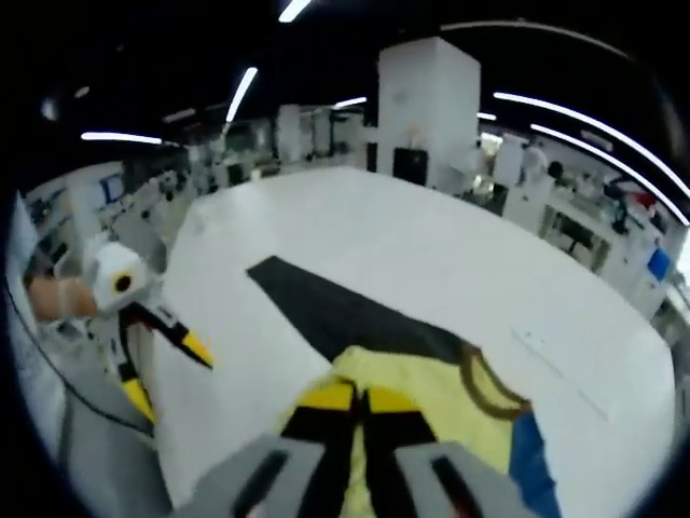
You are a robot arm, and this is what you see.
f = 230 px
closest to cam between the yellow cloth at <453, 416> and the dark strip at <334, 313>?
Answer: The yellow cloth.
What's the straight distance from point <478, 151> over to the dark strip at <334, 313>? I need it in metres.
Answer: 2.47 metres.
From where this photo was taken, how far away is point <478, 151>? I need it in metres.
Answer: 1.88 metres.
